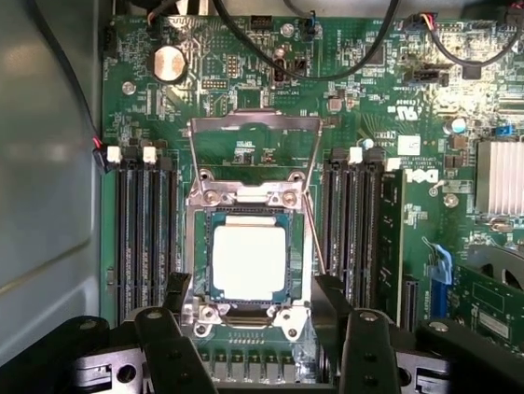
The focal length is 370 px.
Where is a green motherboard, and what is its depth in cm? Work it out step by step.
Position in the image: (410, 119)
Edges: (104, 179), (481, 186)
Apparent span = √((481 - 104)² + (186 - 179)²) = 377 px
Actual span ≈ 22.5 cm
Depth = focal length × actual span / apparent span = 370 × 22.5 / 377 = 22.1 cm
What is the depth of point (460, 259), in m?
0.220
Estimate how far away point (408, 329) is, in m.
0.214
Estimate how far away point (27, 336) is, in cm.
15.1
